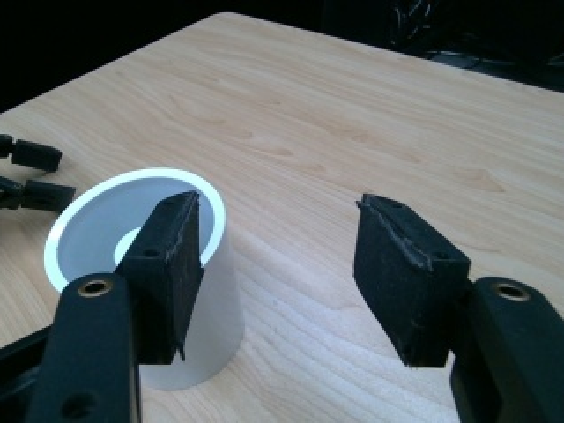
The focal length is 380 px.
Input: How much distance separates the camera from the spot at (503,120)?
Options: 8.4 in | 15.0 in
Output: 15.0 in
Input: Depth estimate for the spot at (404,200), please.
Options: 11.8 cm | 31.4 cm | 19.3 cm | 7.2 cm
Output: 31.4 cm
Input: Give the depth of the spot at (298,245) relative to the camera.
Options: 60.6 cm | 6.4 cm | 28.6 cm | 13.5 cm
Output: 28.6 cm
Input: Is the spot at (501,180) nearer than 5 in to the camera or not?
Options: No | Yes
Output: No
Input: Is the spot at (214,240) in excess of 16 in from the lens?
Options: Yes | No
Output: No
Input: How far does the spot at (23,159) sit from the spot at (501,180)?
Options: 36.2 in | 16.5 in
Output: 16.5 in
